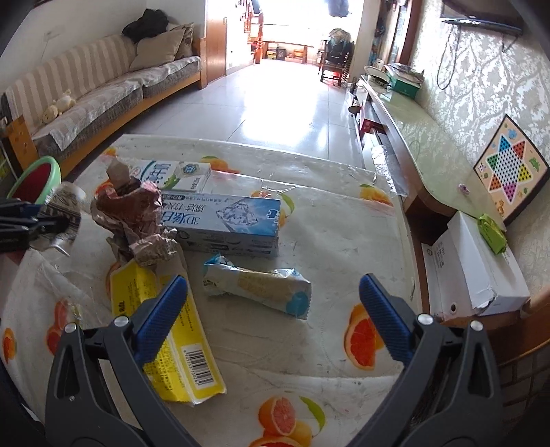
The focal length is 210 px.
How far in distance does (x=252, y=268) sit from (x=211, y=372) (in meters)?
0.104

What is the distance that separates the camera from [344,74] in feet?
7.651

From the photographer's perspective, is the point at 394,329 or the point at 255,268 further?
the point at 255,268

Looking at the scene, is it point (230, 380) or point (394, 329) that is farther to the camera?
point (230, 380)

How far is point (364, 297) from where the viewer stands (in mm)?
99

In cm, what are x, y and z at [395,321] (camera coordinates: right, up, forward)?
(4.9, -4.3, 6.7)

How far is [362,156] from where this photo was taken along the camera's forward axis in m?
1.042

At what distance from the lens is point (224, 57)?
2.046m

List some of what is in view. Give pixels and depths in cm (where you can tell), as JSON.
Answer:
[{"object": "blue toothpaste box", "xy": [223, 220], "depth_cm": 18.3}, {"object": "milk carton", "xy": [172, 174], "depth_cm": 21.9}, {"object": "white box", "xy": [474, 272]}, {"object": "yellow packet", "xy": [172, 330]}, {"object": "table", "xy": [309, 241], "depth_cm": 22.2}]

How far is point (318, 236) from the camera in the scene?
8.95 inches

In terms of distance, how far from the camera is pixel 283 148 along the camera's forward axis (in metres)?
1.154

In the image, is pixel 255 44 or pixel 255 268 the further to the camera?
pixel 255 44

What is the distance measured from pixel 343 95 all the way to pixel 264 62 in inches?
79.31

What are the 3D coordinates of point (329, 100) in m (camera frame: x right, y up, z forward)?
(0.565, 1.172, 1.878)

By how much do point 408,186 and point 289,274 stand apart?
0.568 m

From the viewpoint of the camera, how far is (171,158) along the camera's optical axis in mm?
300

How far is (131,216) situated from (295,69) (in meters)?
3.687

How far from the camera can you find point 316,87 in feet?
7.183
